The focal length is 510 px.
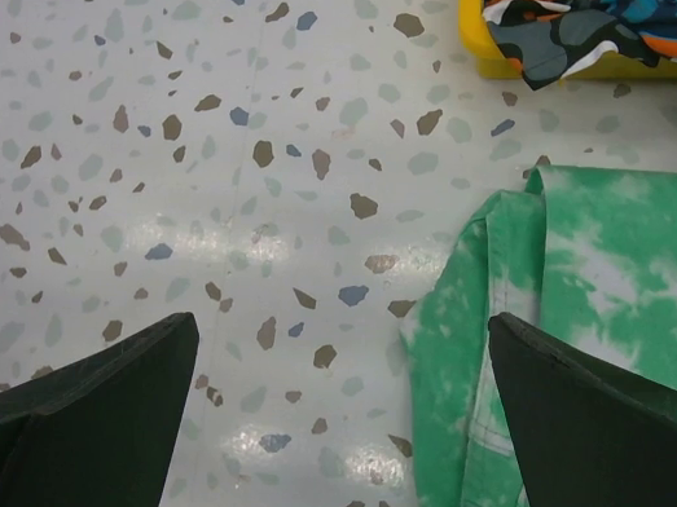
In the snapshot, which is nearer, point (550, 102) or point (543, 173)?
point (543, 173)

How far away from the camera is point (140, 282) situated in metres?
0.343

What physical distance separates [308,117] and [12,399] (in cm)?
28.5

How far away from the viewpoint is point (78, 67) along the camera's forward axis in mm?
380

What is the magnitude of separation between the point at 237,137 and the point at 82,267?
140 millimetres

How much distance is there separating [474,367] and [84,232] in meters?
0.275

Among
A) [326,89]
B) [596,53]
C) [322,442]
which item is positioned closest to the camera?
[596,53]

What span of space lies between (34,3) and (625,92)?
0.432m

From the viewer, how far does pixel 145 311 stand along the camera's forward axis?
13.33 inches

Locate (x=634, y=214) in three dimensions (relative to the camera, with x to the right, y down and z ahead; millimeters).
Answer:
(150, -20, 254)

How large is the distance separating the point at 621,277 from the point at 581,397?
7.12 inches

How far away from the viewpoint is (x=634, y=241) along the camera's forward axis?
0.815ft

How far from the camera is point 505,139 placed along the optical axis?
317mm

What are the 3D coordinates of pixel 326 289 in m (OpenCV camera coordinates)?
(-0.007, 0.022, 0.320)

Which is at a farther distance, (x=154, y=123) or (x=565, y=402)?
(x=154, y=123)

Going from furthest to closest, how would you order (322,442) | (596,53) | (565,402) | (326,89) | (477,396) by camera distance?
1. (326,89)
2. (322,442)
3. (477,396)
4. (596,53)
5. (565,402)

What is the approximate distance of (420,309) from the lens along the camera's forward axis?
11.29 inches

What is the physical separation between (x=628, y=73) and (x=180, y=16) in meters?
0.304

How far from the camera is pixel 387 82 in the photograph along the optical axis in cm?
33.7

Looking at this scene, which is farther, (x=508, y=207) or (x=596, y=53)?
(x=508, y=207)

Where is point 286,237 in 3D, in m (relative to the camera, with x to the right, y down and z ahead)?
(-0.033, -0.010, 0.331)

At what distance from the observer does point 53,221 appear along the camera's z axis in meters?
0.362

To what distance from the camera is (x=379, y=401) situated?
303mm
